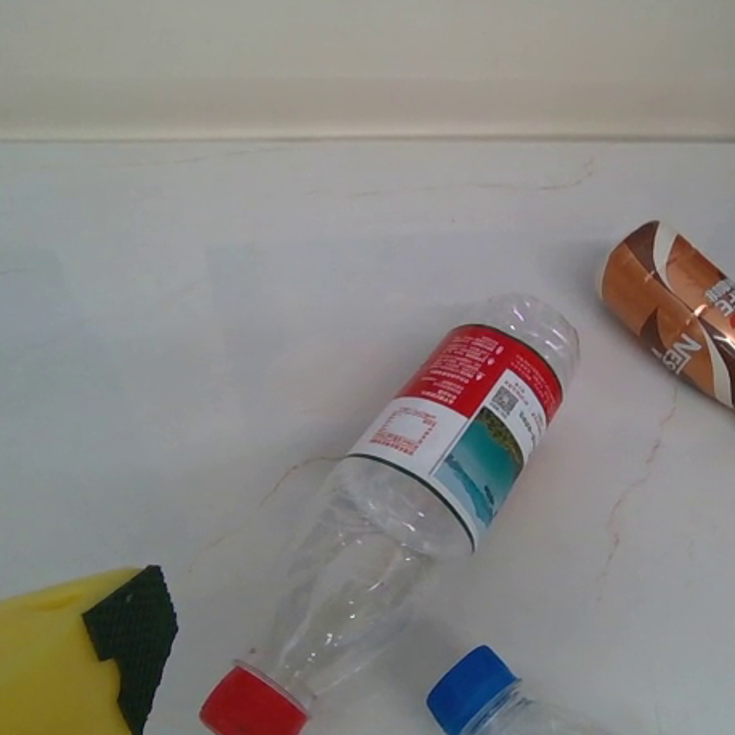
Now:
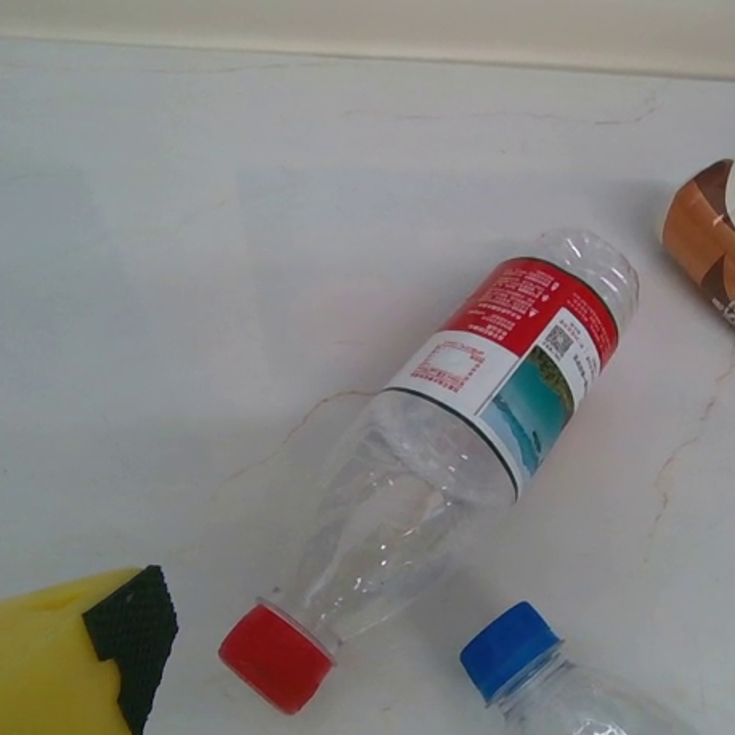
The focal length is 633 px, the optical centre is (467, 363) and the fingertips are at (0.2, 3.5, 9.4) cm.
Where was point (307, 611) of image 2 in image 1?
[282, 669]
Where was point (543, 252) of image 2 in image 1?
[488, 318]
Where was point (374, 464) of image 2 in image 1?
[339, 527]
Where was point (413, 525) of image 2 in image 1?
[377, 580]
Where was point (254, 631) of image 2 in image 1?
[232, 692]
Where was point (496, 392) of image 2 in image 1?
[448, 452]
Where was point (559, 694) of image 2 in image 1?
[518, 729]
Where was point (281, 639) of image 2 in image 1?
[258, 698]
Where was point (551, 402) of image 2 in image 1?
[500, 457]
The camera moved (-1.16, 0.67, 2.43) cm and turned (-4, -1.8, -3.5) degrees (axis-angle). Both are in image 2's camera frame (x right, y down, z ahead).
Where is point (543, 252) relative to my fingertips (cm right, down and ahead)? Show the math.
Same point in image 1: (488, 318)
Lens distortion: small
With the camera's turn undone = (488, 318) rotated by (4, 1.8, 3.5) degrees = (512, 275)
Parallax in x = 512 − 543 = -31 px
Pixels from centre = 512 − 467 = 45 px
Depth = (focal length × move right − pixels from centre × move ahead) / parallax = (633 × (-1.16) − 45 × 2.43) / (-31) = (-734.28 − 109.35) / (-31) = -843.63 / (-31) = 27.2 cm
Right of the camera = (x − centre x) × depth / focal length = (543 − 467) × 27.2 / 633 = 3.3 cm
Down from the camera = (y − centre y) × depth / focal length = (252 − 363) × 27.2 / 633 = -4.8 cm
From the fingertips = (right, down, depth) − fingertips = (3.3, -4.8, 27.2) − (0.2, 3.5, 9.4) = (3.1, -8.3, 17.8) cm
Would the fingertips close on that exact spot? no
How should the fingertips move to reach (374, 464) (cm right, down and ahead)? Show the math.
Same point in image 1: (339, 527)
Lens distortion: small
With the camera's turn undone = (339, 527) rotated by (4, 1.8, 3.5) degrees = (353, 473)
Parallax in x = 353 − 374 = -21 px
Pixels from centre = 353 − 467 = -114 px
Depth = (focal length × move right − pixels from centre × move ahead) / parallax = (633 × (-1.16) − (-114) × 2.43) / (-21) = (-734.28 − (-277.02)) / (-21) = -457.26 / (-21) = 21.8 cm
Right of the camera = (x − centre x) × depth / focal length = (374 − 467) × 21.8 / 633 = -3.2 cm
Down from the camera = (y − centre y) × depth / focal length = (464 − 363) × 21.8 / 633 = 3.5 cm
From the fingertips = (right, down, depth) − fingertips = (-3.2, 3.5, 21.8) − (0.2, 3.5, 9.4) = (-3.4, 0.0, 12.4) cm
Would the fingertips close on that exact spot? no
